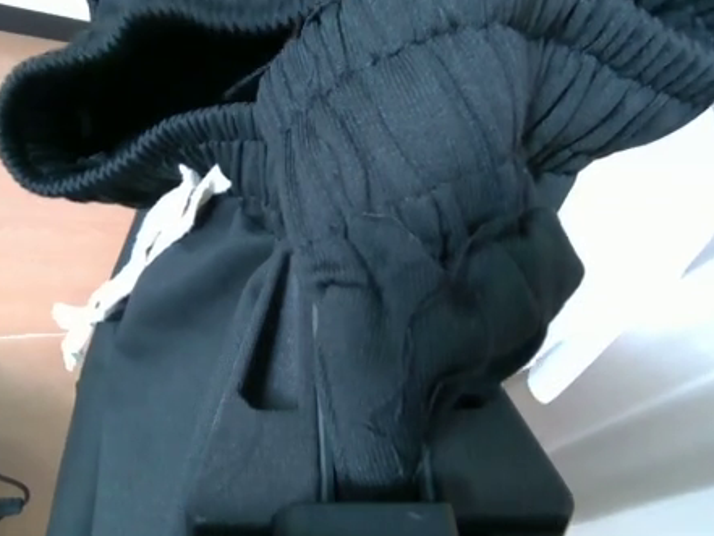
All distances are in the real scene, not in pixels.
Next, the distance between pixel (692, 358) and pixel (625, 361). 7.6 cm
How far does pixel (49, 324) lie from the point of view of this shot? 112.9 cm
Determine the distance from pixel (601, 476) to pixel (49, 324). 112.0 cm
